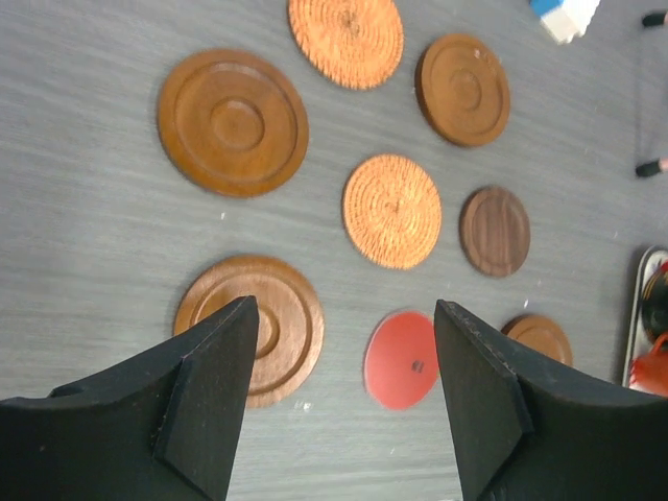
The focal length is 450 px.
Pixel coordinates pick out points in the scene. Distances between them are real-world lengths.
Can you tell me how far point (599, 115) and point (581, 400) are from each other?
573mm

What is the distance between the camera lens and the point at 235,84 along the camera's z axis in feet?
1.09

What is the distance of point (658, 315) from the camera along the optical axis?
500mm

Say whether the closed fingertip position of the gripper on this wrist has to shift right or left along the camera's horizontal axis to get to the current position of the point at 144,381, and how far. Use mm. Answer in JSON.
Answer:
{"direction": "left", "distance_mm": 36}

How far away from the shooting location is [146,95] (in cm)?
31.5

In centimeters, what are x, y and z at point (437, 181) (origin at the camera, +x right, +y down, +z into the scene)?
(9.7, -6.5, 41.6)

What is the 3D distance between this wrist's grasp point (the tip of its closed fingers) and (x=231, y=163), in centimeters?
21.2

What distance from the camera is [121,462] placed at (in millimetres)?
64

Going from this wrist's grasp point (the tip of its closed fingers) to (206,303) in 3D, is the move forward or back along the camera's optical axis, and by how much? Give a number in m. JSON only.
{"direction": "forward", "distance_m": 0.165}

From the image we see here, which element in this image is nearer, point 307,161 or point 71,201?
point 71,201

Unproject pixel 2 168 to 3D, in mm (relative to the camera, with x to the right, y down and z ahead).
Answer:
(-200, -50, 279)

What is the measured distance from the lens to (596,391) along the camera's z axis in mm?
68

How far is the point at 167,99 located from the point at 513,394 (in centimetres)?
30.4

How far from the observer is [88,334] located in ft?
0.96

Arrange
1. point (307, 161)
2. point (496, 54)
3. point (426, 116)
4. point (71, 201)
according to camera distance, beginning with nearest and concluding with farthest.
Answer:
point (71, 201) → point (307, 161) → point (426, 116) → point (496, 54)

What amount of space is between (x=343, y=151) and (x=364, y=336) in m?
0.15

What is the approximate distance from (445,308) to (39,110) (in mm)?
289

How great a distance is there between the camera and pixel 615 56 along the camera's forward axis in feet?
1.79

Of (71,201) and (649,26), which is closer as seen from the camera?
(71,201)

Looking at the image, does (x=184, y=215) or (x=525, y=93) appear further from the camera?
(x=525, y=93)

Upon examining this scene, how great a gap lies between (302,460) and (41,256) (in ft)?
0.76

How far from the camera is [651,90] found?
574 mm

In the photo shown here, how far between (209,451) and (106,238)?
23.9 cm

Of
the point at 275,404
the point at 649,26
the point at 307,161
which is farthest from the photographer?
the point at 649,26

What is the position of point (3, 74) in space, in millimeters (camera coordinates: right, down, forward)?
(-202, -108, 282)

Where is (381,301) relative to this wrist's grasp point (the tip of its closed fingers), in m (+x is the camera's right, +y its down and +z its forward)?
(0.038, 0.024, 0.234)

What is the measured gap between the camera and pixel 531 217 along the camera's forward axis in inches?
18.32
